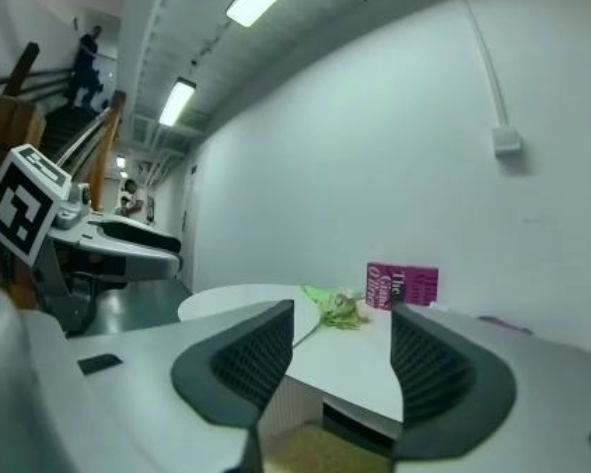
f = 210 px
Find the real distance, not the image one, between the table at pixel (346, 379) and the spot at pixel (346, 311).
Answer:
0.252 m
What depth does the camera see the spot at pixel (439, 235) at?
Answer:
0.626 m
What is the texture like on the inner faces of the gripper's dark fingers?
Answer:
They are covered in a grid-like, crisscross texture.
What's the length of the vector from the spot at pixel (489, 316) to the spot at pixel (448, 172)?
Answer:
0.507 m
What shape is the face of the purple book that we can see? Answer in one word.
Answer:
Rectangular
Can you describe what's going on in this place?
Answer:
A gripper with two dark fingers reaches toward a white surface that holds a bunch of flowers or greenery and a purple book, beside a plain pale wall. On the left there is robotic equipment and a staircase with a person on it, and another person stands farther back. Bright rectangular lights hang from the ceiling.
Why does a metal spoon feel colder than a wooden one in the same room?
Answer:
Metal conducts heat away from your hand faster than wood does, so it feels colder even at the same temperature.
